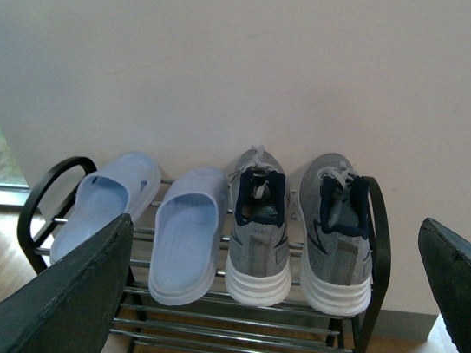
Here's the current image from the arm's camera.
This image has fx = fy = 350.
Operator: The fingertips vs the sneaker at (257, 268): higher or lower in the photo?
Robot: higher
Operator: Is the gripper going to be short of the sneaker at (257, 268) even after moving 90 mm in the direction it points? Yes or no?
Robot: yes
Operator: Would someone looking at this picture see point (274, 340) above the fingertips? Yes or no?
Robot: no
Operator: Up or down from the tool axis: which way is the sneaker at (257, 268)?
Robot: down
